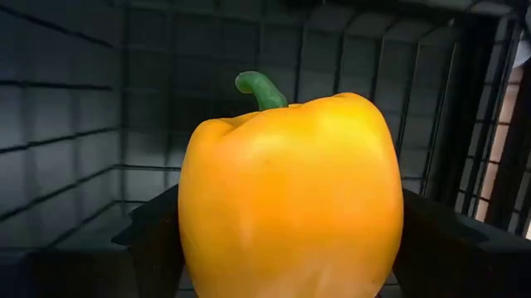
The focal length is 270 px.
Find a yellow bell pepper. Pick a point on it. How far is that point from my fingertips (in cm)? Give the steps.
Where the fingertips would meet: at (289, 195), depth: about 10.9 cm
Yellow bell pepper: at (292, 212), depth: about 6.8 cm
Forward = object depth - fingertip depth = 6.8 - 10.9 = -4.1 cm
Right of the fingertips: about -0.3 cm
Down from the fingertips: about -0.3 cm
Total distance = sqrt(forward^2 + right^2 + down^2) = sqrt((-4.1)^2 + (-0.3)^2 + (-0.3)^2) = 4.1 cm
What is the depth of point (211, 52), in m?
0.187
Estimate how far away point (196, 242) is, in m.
0.072
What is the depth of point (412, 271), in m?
0.080
